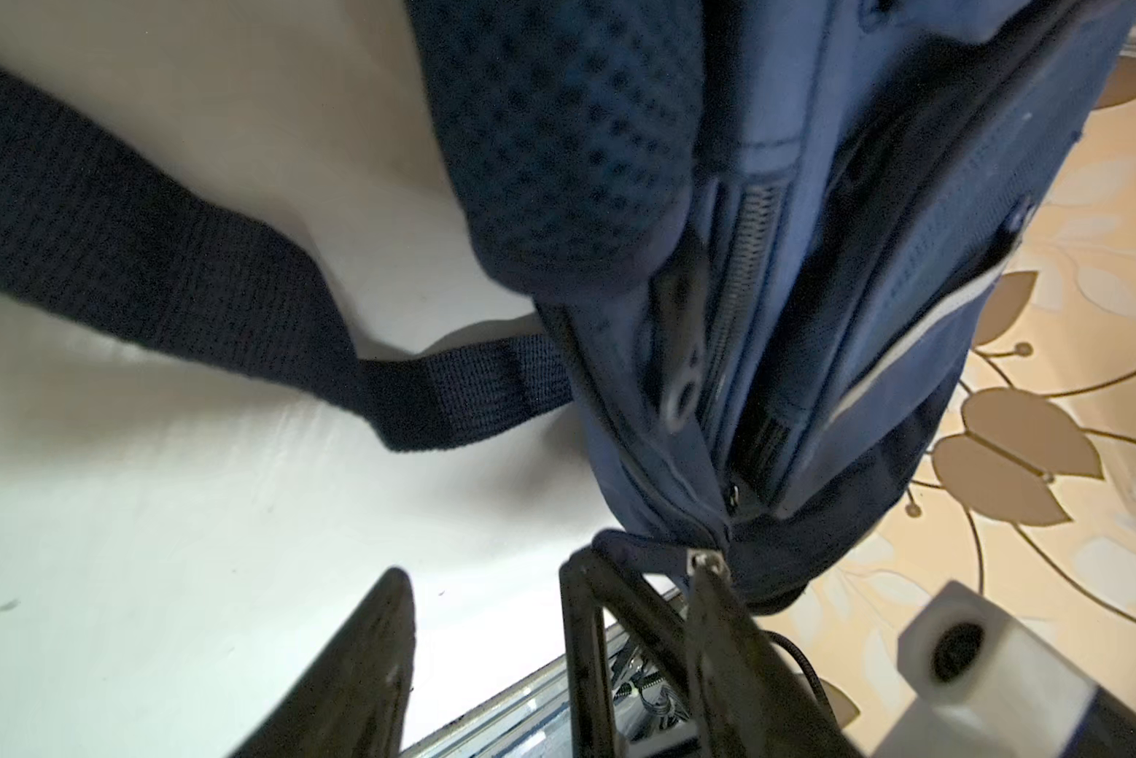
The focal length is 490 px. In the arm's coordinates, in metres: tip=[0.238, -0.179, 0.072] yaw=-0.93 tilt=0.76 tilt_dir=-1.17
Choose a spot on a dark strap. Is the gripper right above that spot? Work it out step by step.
Dark strap: pixel (461, 383)
Where the gripper would land: (404, 429)
Gap right in the image ≈ 0.018 m
Gap up in the image ≈ 0.003 m
Image right, in the arm's axes = (cos(yaw), sin(yaw)) = (cos(-0.93), sin(-0.93)) = (0.598, -0.802)
Image up, in the arm's axes = (-sin(yaw), cos(yaw)) = (0.802, 0.598)
Move = gap right × image right + gap up × image up = 0.018 × (0.598, -0.802) + 0.003 × (0.802, 0.598) = (0.013, -0.013) m
Target = tip + move = (0.238, -0.179) + (0.013, -0.013) = (0.251, -0.192) m
Length of the move = √(0.013² + (-0.013)²) = 0.018 m
Lined up (within 0.02 m)? 0.018 < 0.02, so yes
